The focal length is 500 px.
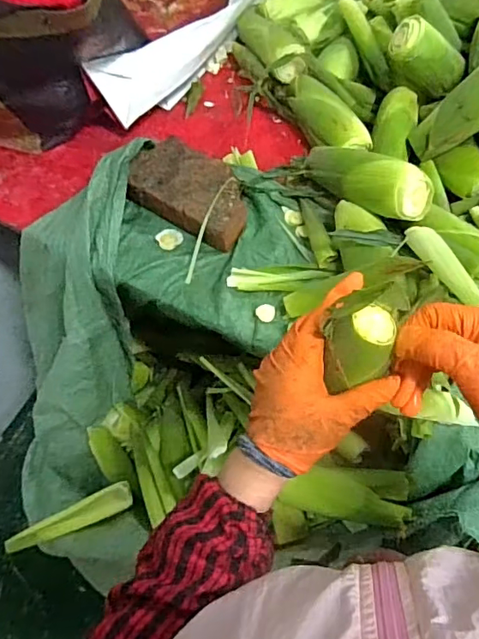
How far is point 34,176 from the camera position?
81.8 centimetres

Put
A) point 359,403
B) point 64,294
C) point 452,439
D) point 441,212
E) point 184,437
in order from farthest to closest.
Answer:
1. point 184,437
2. point 64,294
3. point 441,212
4. point 452,439
5. point 359,403

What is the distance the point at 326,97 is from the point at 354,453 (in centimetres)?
54.7

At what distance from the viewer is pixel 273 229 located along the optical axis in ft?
2.394

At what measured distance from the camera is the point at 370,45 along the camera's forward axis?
802mm

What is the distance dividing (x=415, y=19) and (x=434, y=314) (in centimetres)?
59.1

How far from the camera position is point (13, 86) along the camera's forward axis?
28.54 inches

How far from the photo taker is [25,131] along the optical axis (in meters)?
0.800

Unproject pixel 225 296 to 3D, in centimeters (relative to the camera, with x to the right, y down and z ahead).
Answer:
(-1.3, -3.1, 69.0)

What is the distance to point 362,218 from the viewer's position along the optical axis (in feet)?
2.181

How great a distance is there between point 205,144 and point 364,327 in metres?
0.611

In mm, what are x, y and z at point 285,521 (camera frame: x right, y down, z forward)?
(72, 290, 718)

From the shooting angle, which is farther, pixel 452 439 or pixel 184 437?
pixel 184 437

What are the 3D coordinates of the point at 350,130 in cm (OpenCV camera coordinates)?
(17.2, -28.7, 73.8)

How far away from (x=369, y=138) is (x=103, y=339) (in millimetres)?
514

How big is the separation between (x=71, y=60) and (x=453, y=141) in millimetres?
562

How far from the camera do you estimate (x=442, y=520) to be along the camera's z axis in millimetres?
601

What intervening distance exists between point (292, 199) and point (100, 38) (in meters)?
0.344

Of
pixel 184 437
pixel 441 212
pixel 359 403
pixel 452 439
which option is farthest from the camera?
pixel 184 437

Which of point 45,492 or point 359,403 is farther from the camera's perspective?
point 45,492

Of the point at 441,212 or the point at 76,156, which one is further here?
the point at 76,156

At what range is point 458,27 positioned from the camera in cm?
80.4

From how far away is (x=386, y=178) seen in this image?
624mm
